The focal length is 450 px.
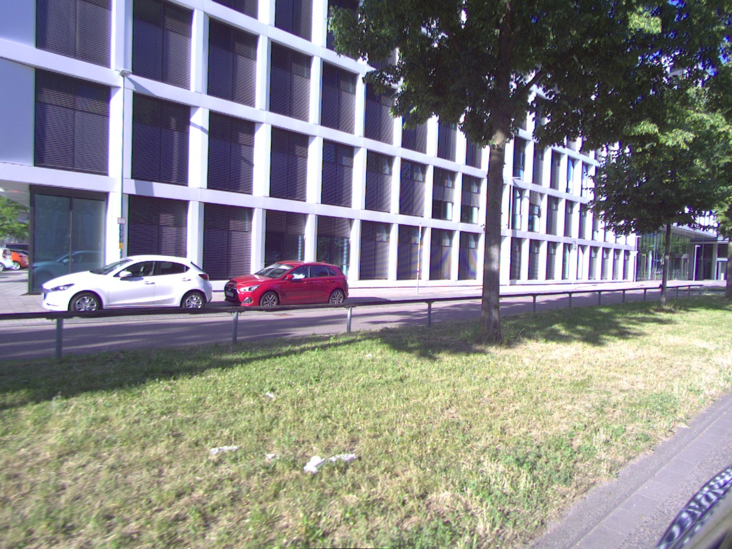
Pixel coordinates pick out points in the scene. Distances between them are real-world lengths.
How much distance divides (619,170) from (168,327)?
13.6 m

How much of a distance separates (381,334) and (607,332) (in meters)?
5.07

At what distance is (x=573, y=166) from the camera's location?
38.5 meters

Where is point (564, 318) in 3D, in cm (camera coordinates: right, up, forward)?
(524, -111, 1226)

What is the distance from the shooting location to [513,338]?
900 cm

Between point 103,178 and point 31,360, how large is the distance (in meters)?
10.1

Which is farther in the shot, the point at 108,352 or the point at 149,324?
the point at 149,324

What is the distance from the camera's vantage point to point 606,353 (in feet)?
25.5

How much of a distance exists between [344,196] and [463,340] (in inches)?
581

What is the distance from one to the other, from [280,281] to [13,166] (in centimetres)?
863

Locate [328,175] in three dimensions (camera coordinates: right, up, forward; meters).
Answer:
(-1.77, 4.47, 21.22)

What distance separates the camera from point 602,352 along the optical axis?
7.95 metres

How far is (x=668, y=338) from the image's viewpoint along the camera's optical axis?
967cm

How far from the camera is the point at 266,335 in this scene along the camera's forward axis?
9454mm

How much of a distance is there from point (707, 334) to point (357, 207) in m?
15.0

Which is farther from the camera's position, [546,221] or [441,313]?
[546,221]

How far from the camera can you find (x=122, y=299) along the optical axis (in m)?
11.1

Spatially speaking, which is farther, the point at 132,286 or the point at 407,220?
the point at 407,220

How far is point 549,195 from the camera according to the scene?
34.9 meters

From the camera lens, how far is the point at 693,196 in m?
13.8

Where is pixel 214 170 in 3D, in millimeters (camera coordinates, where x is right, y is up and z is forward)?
(-5902, 3869, 17375)

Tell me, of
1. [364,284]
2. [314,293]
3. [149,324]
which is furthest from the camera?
[364,284]

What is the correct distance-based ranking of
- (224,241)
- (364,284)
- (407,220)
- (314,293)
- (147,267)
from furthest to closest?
(407,220), (364,284), (224,241), (314,293), (147,267)
